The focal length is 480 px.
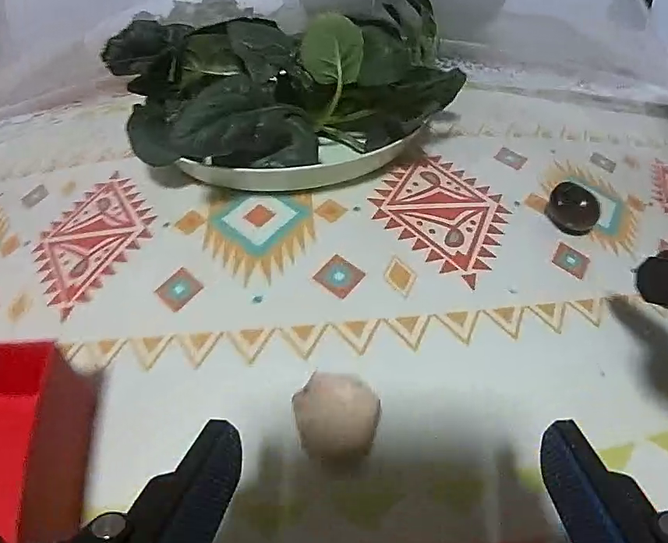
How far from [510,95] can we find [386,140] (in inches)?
6.41

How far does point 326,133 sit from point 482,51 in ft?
0.547

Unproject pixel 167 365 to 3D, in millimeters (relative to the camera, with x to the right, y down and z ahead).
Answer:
(-65, 35, 175)

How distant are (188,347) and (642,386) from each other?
0.607 feet

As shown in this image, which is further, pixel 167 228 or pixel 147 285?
pixel 167 228

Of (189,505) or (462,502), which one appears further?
(462,502)

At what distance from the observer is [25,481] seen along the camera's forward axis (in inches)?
4.17

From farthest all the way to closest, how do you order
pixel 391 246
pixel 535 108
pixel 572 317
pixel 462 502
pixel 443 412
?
pixel 535 108
pixel 391 246
pixel 572 317
pixel 443 412
pixel 462 502

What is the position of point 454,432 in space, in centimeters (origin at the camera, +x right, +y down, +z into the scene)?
(4.1, 5.6, 15.5)

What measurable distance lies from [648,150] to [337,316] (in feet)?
0.906

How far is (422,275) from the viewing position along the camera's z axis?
0.677 ft

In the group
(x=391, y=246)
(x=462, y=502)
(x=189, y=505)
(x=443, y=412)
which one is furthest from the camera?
(x=391, y=246)

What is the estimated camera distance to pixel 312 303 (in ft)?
0.643

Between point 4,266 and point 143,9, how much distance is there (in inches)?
12.52

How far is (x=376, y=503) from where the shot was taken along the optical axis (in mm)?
139

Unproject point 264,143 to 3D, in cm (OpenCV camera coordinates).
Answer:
(-3.4, -6.1, 22.4)

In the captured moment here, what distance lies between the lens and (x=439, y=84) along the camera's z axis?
0.769 feet

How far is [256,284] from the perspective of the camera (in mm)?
203

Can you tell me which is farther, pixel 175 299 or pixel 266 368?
pixel 175 299

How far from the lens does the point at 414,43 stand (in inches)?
10.69

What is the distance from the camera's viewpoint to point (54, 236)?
0.751ft

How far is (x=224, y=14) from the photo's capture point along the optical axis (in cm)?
40.2

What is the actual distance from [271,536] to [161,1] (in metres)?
0.468
